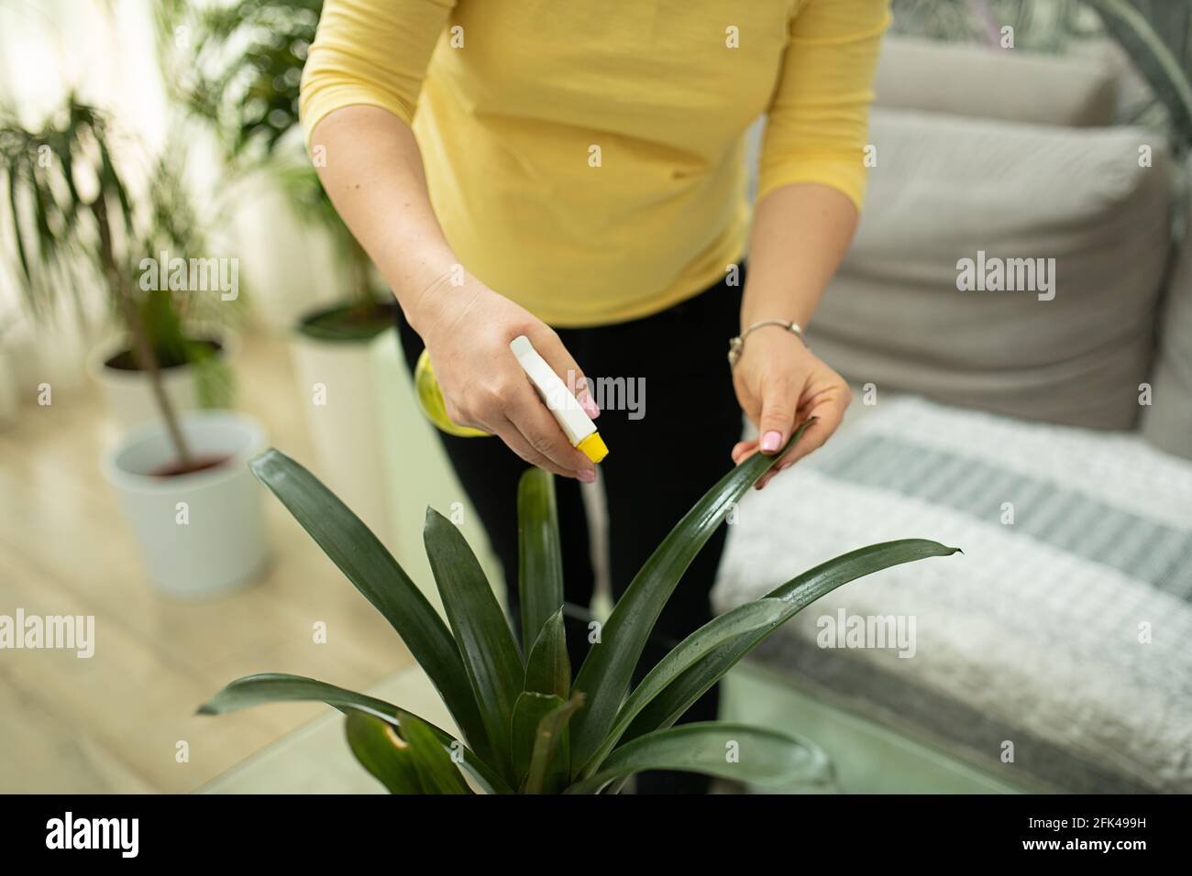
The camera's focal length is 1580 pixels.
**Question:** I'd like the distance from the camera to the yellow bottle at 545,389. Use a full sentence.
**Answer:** Along the camera's viewing axis, the yellow bottle at 545,389 is 1.28 metres out.

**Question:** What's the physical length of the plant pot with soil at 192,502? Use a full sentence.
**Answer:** Measured along its longest side, the plant pot with soil at 192,502 is about 0.31 metres.

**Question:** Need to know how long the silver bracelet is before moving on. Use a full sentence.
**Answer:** End to end, the silver bracelet spans about 0.07 metres.

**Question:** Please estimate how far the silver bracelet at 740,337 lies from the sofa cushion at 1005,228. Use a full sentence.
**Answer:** Going straight from the silver bracelet at 740,337 to the sofa cushion at 1005,228 covers 0.88 metres.

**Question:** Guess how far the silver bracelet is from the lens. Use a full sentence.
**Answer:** The camera's distance to the silver bracelet comes out to 1.54 metres.

